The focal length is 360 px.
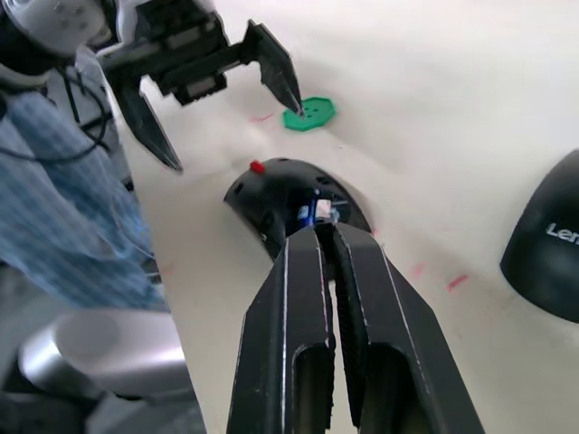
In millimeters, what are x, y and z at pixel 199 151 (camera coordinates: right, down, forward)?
(-79, -55, 312)

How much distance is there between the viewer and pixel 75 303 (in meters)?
0.865

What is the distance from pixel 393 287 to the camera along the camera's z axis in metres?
0.068

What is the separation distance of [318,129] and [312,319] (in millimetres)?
244

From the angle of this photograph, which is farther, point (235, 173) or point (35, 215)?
point (35, 215)

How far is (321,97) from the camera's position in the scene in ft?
1.026

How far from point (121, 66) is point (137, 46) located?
0.049 ft

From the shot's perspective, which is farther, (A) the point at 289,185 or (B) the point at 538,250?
(A) the point at 289,185

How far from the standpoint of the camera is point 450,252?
18.7 centimetres

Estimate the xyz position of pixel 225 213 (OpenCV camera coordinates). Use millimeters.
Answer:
(-45, 0, 249)

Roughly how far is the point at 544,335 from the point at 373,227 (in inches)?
3.79

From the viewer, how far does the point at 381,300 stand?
65 mm

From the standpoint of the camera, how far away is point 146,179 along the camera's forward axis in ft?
0.986

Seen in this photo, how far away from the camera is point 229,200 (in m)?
0.230

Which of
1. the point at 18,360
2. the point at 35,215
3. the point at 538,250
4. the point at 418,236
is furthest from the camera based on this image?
the point at 35,215

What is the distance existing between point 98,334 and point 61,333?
0.033 meters

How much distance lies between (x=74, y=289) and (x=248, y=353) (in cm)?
94.2

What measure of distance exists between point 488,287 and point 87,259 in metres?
0.882

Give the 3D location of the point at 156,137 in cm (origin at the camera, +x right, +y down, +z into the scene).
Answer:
(-7.2, -4.1, 19.0)

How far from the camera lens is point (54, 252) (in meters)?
0.781

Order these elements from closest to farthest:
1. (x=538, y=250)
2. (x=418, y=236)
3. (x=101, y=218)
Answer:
(x=538, y=250) → (x=418, y=236) → (x=101, y=218)

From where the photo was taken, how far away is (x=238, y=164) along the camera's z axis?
28.4 cm

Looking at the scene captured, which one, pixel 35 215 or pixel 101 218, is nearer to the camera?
pixel 35 215
